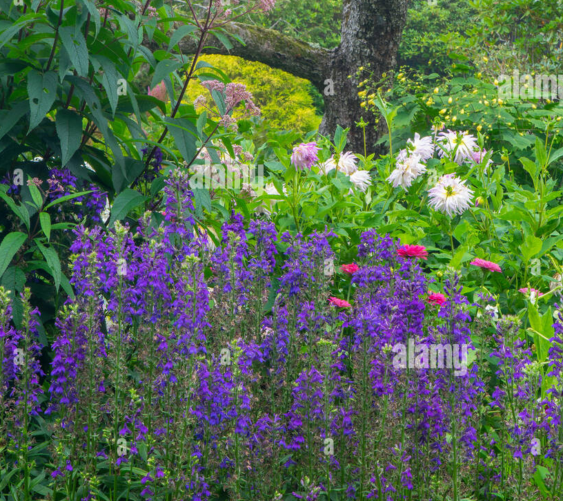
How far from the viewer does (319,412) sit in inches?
105

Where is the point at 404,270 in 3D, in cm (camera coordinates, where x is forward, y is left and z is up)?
(323, -47, -7)

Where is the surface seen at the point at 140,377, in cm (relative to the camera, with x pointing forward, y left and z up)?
(278, 47, -42)

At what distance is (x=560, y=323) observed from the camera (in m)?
2.91

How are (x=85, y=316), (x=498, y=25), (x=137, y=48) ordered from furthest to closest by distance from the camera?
(x=498, y=25)
(x=137, y=48)
(x=85, y=316)

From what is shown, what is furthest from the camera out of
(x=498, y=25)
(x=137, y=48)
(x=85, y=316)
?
(x=498, y=25)

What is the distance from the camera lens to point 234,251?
9.99ft

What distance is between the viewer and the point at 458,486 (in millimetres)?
2701

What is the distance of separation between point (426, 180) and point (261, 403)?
2.19 metres

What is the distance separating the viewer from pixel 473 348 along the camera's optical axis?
10.1 feet

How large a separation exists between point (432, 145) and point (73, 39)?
3036 mm

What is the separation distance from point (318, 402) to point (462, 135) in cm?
320

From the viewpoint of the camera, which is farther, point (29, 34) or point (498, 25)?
point (498, 25)

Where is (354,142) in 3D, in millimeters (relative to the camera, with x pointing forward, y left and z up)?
(9316, -816, 1200)

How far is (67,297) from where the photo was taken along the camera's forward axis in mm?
3155

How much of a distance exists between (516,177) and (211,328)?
414cm

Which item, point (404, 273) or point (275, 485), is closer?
point (275, 485)

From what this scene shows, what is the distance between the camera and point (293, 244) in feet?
10.7

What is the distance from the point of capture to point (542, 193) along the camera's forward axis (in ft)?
14.3

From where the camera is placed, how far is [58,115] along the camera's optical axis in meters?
3.01

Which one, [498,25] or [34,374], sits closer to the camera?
[34,374]

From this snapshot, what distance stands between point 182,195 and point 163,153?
52cm

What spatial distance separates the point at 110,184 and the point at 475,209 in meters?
1.93
